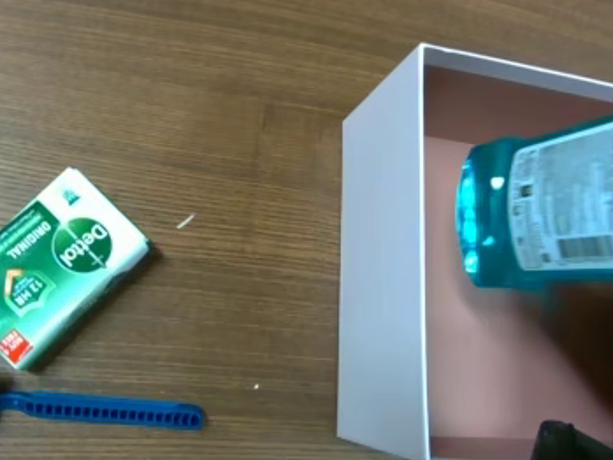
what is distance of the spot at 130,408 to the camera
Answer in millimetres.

about 275 mm

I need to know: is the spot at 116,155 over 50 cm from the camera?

no

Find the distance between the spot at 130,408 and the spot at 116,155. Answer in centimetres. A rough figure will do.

about 14 cm

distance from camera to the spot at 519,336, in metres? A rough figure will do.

about 0.37 m

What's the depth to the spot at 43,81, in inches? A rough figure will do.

about 12 in

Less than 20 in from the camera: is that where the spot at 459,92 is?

yes

